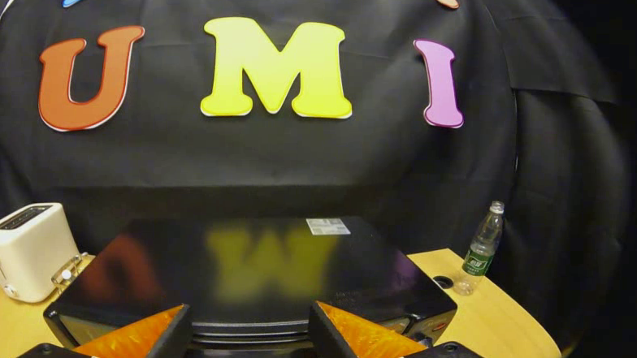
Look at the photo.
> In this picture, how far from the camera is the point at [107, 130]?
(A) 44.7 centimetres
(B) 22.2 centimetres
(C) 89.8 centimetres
A
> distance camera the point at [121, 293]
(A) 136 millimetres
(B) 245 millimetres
A
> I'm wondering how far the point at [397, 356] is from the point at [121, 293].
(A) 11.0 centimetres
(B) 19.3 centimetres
B
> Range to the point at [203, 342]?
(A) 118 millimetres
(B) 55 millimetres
A
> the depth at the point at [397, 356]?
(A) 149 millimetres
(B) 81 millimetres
B
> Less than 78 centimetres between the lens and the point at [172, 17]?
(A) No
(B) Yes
B
